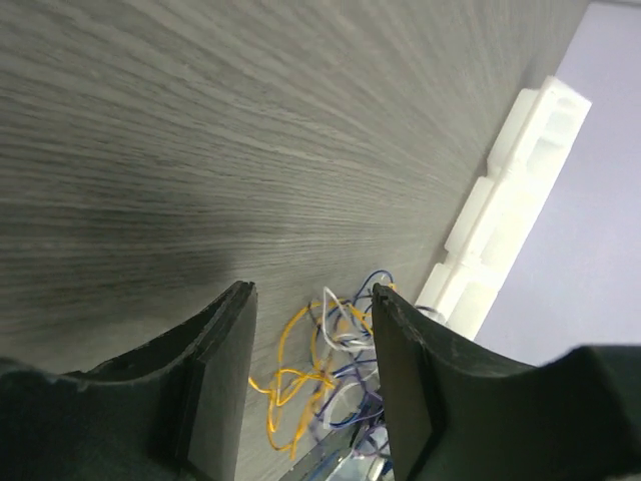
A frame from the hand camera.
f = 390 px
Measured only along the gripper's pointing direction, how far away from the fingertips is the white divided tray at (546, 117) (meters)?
0.321 meters
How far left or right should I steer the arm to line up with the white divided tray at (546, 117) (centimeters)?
right 27.0 centimeters
